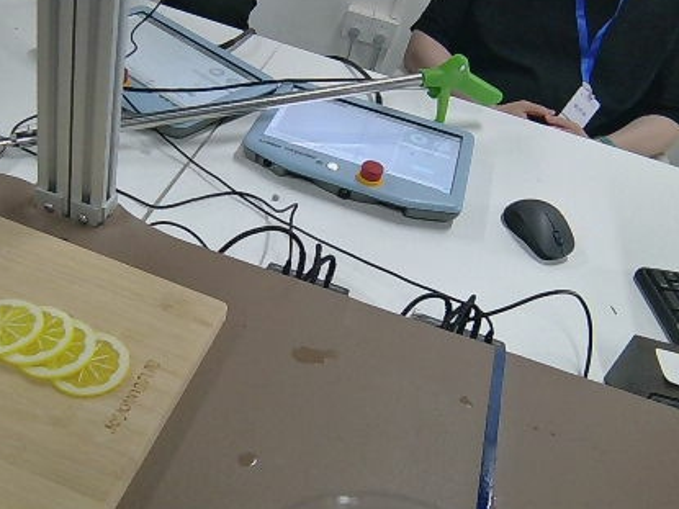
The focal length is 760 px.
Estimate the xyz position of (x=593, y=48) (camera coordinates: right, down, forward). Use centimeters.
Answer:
(48.4, -39.5, 148.6)

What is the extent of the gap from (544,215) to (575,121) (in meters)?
0.53

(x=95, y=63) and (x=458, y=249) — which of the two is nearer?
(x=95, y=63)

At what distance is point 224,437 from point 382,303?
0.34 meters

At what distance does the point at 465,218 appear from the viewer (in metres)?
1.01

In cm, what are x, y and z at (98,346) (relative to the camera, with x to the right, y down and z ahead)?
(-17.5, 6.7, 54.1)

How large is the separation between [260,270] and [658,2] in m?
1.16

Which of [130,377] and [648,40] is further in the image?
[648,40]

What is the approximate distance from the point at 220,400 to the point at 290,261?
24.3cm

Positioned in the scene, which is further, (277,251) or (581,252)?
(581,252)

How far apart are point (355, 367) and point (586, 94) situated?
1049mm

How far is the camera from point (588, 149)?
49.16 inches

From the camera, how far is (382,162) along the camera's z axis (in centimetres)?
101.4

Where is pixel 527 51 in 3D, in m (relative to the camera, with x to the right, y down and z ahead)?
(0.363, -0.393, 1.497)

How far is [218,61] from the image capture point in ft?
3.69

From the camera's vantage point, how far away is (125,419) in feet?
1.66

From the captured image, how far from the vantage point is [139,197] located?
88.7 cm

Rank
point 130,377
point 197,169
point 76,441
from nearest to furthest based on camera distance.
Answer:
point 76,441 → point 130,377 → point 197,169

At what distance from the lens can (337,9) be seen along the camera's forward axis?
98.45 inches

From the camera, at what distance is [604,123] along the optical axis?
152.7 cm

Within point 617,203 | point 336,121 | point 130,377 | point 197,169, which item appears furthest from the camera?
point 617,203

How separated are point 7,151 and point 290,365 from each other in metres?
0.50

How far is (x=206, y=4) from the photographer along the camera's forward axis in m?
1.37
